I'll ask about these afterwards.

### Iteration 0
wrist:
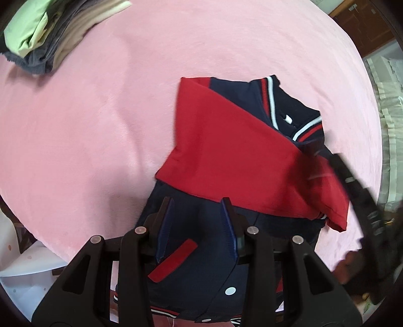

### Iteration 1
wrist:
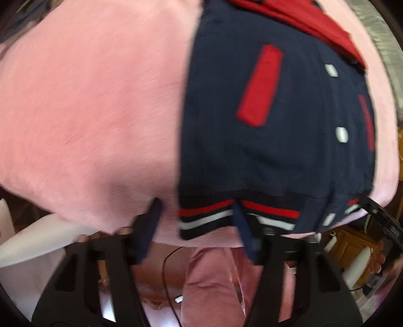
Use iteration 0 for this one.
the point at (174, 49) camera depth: 11 inches
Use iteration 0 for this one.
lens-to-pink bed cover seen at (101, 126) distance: 10 inches
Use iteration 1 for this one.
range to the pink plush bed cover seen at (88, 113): 4 inches
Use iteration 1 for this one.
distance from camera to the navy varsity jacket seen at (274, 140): 4 inches
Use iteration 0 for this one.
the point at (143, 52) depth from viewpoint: 11 inches
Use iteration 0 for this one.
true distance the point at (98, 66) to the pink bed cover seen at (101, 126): 7 inches
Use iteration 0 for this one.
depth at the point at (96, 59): 10 inches
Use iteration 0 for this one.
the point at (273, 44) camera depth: 13 inches
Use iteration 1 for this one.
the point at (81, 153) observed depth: 4 inches
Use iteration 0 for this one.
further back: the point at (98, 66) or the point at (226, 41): the point at (226, 41)
